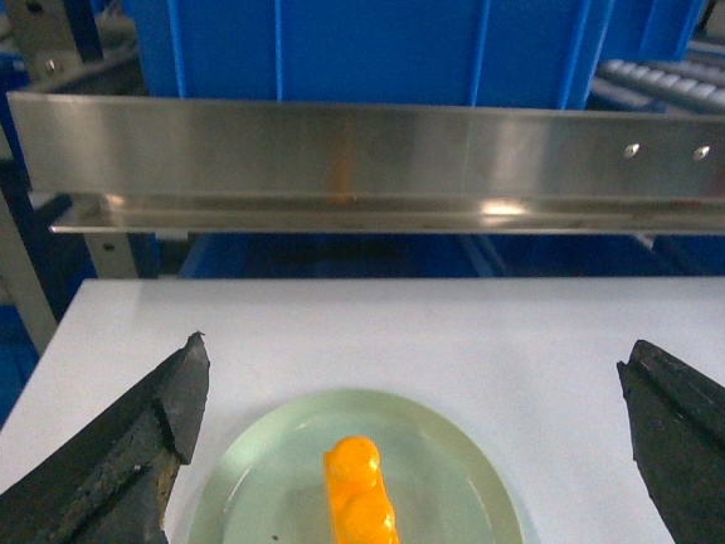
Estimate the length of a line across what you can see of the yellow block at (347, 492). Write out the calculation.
Actual size: about 3.1 cm
Endpoints: (326, 495), (385, 488)
Size in the image = sqrt((385 - 326)^2 + (495 - 488)^2) = 59 px
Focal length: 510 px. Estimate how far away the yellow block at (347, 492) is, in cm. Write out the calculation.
Depth = focal length * actual size / size in the image = 510 * 3.1 / 59 = 26.8 cm
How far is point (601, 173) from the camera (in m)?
0.40
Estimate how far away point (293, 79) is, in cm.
34.8
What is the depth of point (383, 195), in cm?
39.0
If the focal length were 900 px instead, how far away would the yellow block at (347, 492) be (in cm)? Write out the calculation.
Depth = focal length * actual size / size in the image = 900 * 3.1 / 59 = 47.3 cm
